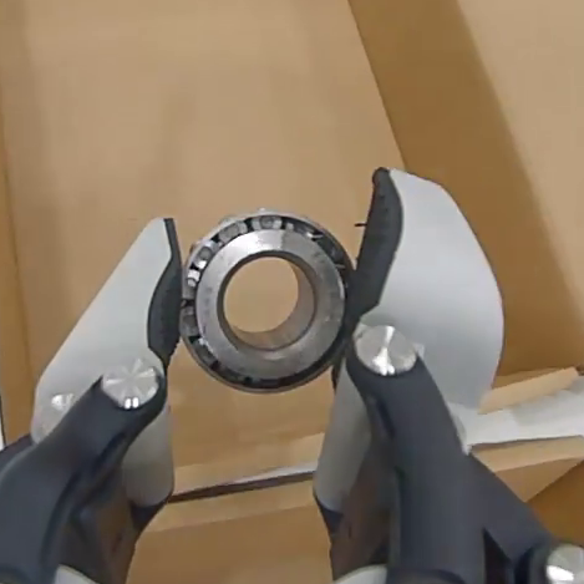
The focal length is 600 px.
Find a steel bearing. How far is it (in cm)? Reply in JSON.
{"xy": [277, 357], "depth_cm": 11.9}
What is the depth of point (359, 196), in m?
0.30
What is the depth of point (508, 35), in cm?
26.0
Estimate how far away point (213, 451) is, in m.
0.24
